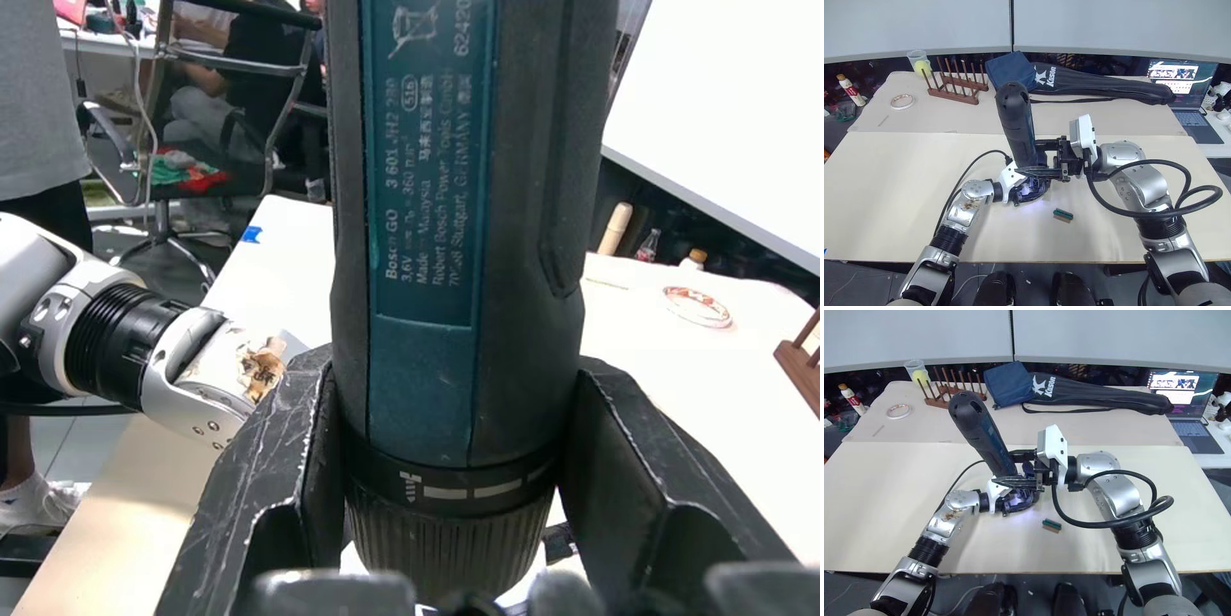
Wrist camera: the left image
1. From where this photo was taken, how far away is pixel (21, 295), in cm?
22.1 cm
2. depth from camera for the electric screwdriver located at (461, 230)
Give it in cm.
5.9 cm
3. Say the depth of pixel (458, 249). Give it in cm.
5.9 cm
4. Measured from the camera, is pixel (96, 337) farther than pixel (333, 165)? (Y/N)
Y
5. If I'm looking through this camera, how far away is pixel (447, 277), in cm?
6.0 cm
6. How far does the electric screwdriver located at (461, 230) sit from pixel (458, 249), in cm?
0.2 cm
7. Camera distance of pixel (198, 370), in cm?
21.2 cm
